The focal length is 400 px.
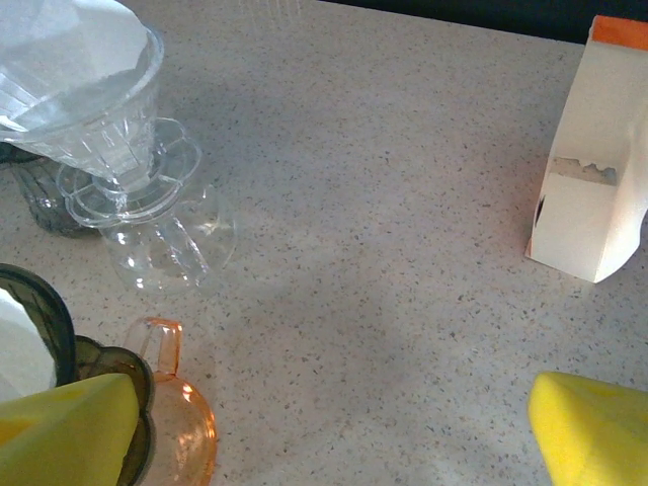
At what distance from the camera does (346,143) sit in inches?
16.01

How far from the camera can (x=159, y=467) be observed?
0.26m

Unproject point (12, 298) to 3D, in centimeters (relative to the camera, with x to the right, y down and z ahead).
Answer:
(-10.2, 1.7, 12.8)

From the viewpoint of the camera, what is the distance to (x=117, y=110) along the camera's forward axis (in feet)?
0.62

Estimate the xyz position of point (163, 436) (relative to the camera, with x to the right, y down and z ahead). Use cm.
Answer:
(-10.9, 12.8, 26.4)

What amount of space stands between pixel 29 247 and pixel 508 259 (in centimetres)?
42.4

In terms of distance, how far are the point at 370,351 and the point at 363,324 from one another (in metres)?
0.02

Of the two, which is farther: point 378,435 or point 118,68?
point 378,435

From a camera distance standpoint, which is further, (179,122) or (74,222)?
(179,122)

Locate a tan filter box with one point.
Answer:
(597, 172)

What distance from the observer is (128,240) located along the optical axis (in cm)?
35.0

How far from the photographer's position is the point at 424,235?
0.34m

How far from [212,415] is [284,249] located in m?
0.14

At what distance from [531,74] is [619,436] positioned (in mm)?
481

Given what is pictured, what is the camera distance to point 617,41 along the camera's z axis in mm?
279

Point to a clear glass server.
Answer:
(152, 249)

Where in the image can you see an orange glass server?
(177, 425)

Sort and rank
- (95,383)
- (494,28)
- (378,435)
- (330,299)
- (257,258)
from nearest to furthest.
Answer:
(95,383), (378,435), (330,299), (257,258), (494,28)

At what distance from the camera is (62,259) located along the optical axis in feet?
1.16

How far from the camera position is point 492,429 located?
0.26 metres
